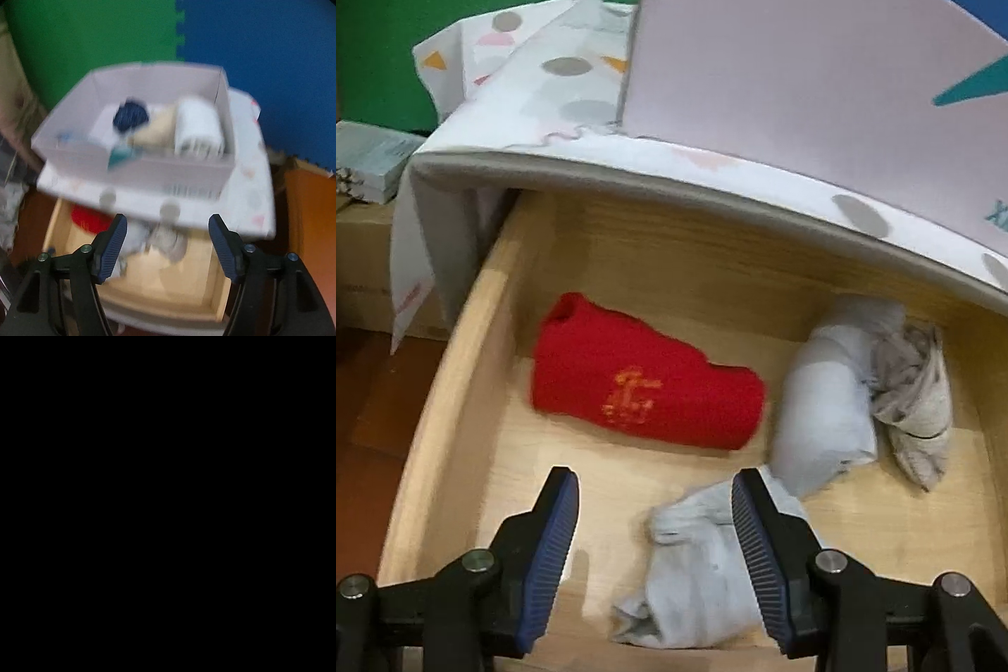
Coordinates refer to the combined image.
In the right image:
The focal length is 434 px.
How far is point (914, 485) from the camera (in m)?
0.258
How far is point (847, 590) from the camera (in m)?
0.063
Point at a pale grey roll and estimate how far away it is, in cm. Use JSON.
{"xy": [822, 410], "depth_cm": 22.3}
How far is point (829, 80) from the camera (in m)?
0.144
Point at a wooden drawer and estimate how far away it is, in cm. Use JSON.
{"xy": [436, 439], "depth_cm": 15.0}
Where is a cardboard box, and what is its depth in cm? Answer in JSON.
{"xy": [336, 256], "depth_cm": 44.7}
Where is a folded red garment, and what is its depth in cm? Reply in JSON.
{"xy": [648, 393], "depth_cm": 21.3}
